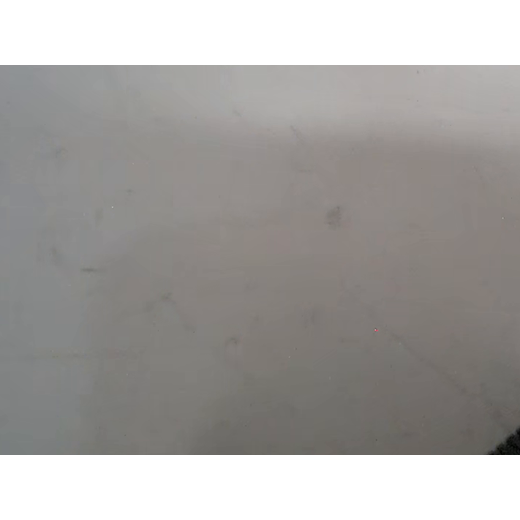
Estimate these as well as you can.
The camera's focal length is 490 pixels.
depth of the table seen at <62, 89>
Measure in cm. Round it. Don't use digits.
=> eleven centimetres
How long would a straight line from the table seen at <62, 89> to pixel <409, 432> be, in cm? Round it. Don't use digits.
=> ten centimetres
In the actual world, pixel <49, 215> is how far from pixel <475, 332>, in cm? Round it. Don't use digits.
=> ten centimetres
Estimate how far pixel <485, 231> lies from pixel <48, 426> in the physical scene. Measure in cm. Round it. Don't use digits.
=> ten centimetres
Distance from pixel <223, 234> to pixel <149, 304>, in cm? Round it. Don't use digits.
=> two centimetres
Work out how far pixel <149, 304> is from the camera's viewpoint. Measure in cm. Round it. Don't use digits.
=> eleven centimetres
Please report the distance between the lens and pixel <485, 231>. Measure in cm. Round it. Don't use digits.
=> twelve centimetres
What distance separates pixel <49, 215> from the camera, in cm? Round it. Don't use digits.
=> eleven centimetres
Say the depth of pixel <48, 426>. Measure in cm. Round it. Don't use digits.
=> eleven centimetres
